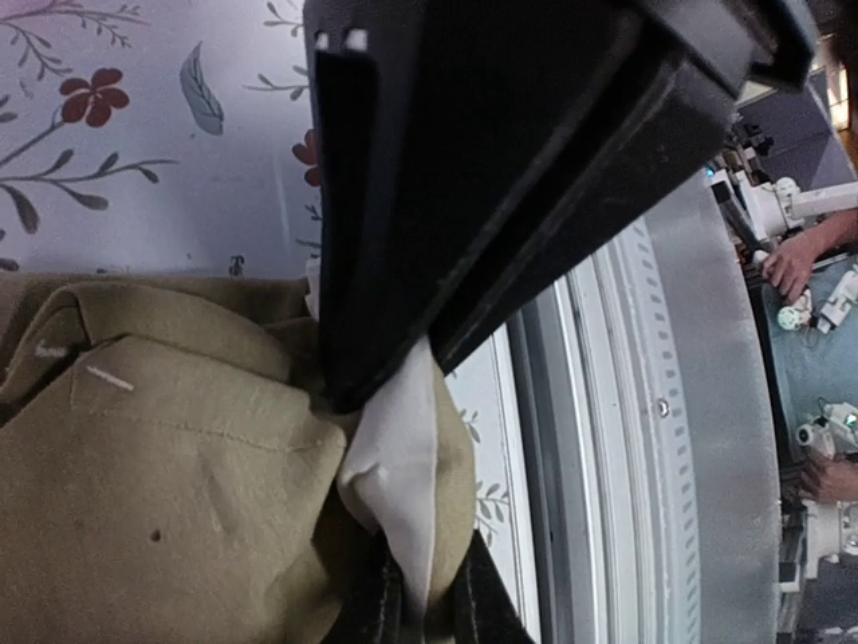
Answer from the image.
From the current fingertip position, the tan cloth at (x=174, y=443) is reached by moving 4.1 cm left, 4.0 cm up and 1.3 cm back.
